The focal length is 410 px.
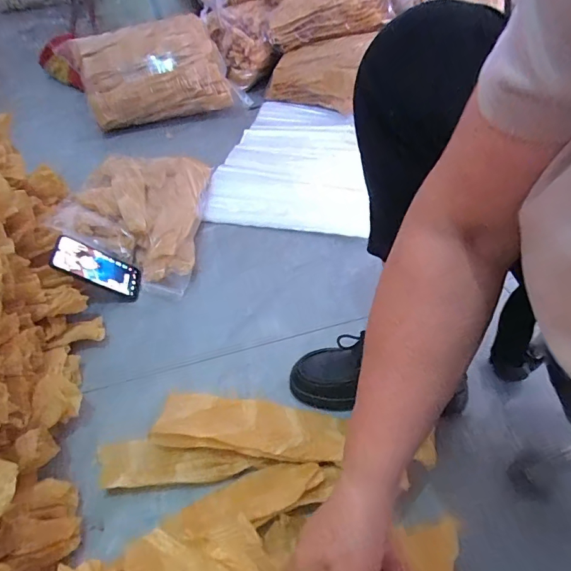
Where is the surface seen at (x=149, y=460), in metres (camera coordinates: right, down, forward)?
(-0.186, 0.238, 0.567)

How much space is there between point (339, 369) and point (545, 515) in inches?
11.45

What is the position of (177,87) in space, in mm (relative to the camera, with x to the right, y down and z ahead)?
(-306, -563, 1140)

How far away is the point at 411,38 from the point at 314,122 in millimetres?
833

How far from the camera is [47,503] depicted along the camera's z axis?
0.51 meters

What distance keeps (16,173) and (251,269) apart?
1.582ft

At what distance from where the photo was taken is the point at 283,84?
1.29 m

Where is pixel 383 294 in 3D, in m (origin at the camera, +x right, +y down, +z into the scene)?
(0.076, 0.007, 0.327)

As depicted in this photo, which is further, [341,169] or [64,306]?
[341,169]

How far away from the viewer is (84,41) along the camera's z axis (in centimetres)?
113.3

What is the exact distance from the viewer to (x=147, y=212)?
34.51 inches

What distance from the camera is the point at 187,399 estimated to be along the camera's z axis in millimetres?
604

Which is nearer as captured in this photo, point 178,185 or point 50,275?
point 50,275

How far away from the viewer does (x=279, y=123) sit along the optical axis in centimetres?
123.1

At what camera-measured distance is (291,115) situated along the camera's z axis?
126.7cm

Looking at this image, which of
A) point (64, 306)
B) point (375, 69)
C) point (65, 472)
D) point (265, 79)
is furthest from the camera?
point (265, 79)

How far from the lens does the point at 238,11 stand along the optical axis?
132.1 cm

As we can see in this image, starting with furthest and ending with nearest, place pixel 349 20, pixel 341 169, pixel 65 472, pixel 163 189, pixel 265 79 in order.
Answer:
pixel 265 79 > pixel 349 20 > pixel 341 169 > pixel 163 189 > pixel 65 472

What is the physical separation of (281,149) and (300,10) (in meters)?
0.53

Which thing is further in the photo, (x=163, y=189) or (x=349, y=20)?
(x=349, y=20)

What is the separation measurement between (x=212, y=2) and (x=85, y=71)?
0.47 meters

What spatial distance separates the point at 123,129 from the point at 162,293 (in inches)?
29.29

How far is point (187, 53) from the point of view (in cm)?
115.5
